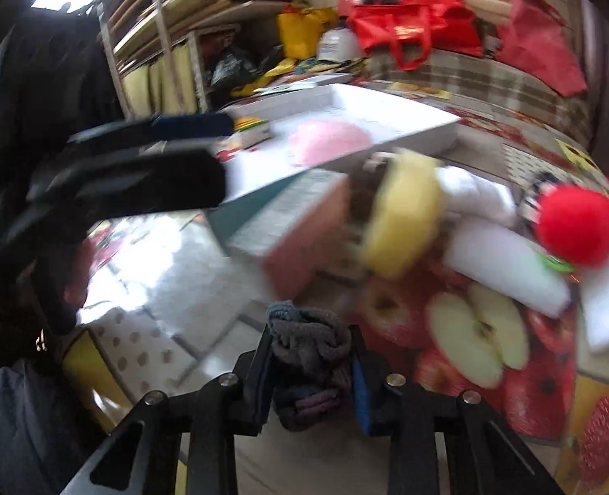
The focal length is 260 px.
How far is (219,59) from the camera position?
2.975 feet

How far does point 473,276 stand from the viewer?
12.4 cm

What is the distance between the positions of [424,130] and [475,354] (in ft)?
0.620

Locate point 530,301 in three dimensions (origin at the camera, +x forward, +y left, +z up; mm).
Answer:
(99, -126, -27)

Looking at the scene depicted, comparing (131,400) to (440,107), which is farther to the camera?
(440,107)

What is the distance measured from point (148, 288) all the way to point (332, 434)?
156mm

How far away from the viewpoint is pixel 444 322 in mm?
117

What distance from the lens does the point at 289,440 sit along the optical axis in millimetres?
89

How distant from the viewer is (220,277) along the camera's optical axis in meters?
0.163

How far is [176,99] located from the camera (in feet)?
2.671

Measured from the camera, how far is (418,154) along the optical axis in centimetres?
11.0

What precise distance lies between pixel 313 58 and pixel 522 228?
3.342ft

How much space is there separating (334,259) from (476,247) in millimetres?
87

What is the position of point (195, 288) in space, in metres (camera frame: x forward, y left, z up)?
(0.159, 0.073, -0.026)

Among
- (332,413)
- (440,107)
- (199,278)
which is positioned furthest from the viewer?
(440,107)

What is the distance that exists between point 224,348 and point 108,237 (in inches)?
8.24

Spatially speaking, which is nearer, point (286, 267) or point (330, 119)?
point (286, 267)

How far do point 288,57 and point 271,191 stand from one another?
1057mm

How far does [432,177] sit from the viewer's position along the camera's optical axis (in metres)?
0.098

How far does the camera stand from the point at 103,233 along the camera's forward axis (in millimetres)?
231

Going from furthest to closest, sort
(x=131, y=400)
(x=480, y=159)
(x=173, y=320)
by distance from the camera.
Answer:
(x=480, y=159), (x=173, y=320), (x=131, y=400)

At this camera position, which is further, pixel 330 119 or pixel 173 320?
pixel 330 119

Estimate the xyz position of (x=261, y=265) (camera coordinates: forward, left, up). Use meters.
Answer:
(0.103, 0.018, -0.007)
